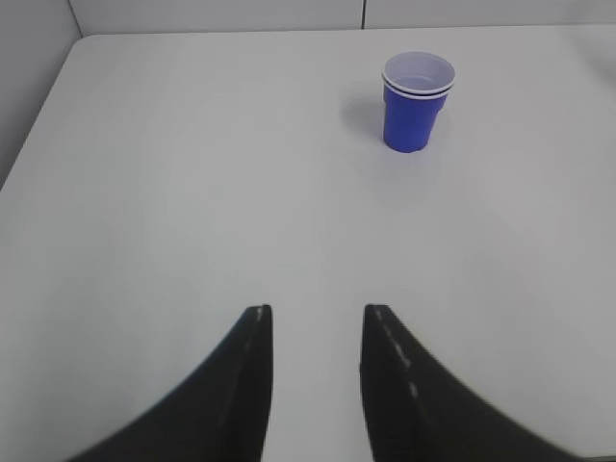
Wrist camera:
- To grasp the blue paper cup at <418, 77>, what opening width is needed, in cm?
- 5.8 centimetres
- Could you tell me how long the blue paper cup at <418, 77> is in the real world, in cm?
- 10.2 centimetres
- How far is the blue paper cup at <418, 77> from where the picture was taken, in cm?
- 51.2 centimetres
